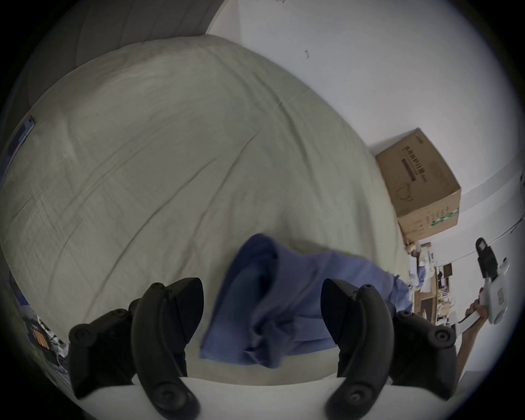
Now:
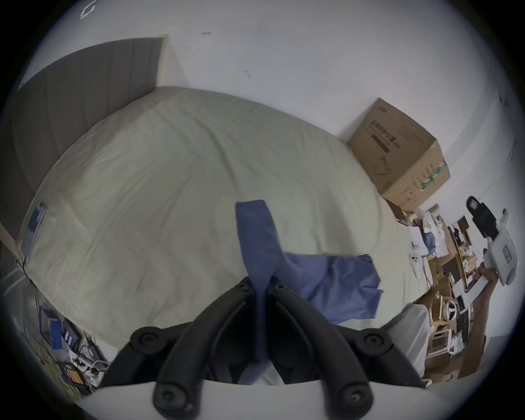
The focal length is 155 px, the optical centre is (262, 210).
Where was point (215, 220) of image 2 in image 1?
[287, 199]
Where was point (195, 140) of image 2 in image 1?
[258, 94]
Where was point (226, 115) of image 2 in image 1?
[284, 84]
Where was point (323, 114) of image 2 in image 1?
[364, 121]
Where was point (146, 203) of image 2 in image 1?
[192, 144]
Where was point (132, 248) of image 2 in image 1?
[156, 213]
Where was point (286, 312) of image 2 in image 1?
on the gripper
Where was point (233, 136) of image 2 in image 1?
[295, 108]
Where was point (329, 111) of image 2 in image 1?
[371, 121]
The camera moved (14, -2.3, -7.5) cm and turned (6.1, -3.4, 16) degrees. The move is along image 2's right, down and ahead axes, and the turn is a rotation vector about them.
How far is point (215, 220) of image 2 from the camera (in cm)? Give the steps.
Same point in image 1: (287, 199)
Lens distortion: small
Without the rotation = (287, 199) rotated by (-6.1, 3.4, -16) degrees = (295, 207)
Disparity in x = 295 − 215 = 80 px
Pixels from centre = 295 − 262 = 33 px
Depth = (focal length × move right − pixels from centre × move ahead) ÷ disparity = (155 × 14 − 33 × (-7.5)) ÷ 80 = (2170 − (-247.5)) ÷ 80 = 2417.5 ÷ 80 = 30.2 cm
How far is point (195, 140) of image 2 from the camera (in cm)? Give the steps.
Same point in image 1: (258, 94)
Lens distortion: too large to triangulate
Estimated depth ≈ 41.6 cm
